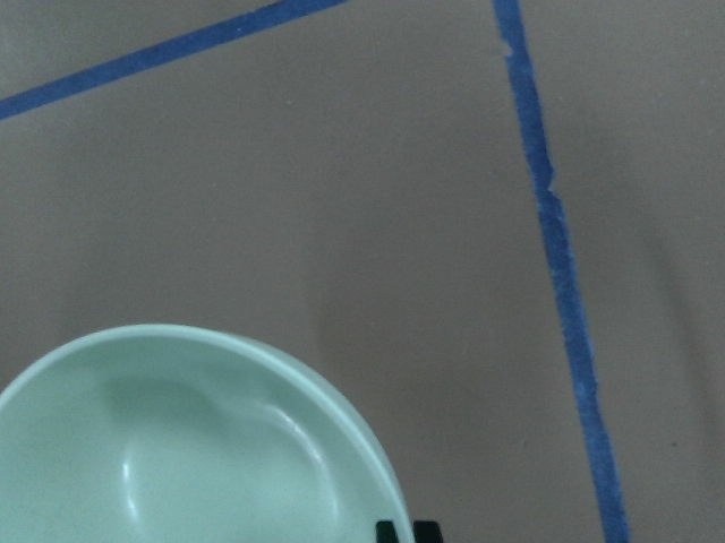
(1) How far back from the lens is point [437, 510] (centimetres)?
Solution: 23.0
(2) Tell me the distance from the viewpoint to the bowl at [170, 451]. Measure in centimetres.
Solution: 20.3
(3) please estimate depth for point [100, 39]
Measure in centimetres.
Solution: 25.6
(4) Point [139, 389] is how far from the camera (centimetres)?
Solution: 19.8
(5) More than 10 centimeters between the camera and point [304, 40]? Reply YES or NO.
Solution: YES
